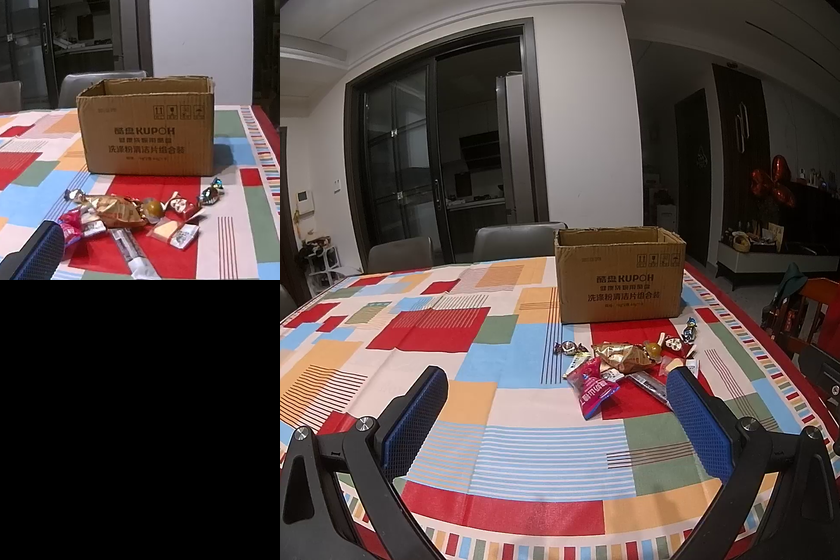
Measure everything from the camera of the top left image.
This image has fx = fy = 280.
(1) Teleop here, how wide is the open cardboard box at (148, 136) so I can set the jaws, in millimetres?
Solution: 232 mm
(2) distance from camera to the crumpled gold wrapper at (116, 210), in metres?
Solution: 0.355 m
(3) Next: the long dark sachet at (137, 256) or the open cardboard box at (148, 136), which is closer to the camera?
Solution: the long dark sachet
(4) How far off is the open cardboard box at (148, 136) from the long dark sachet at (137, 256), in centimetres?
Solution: 21.7 cm
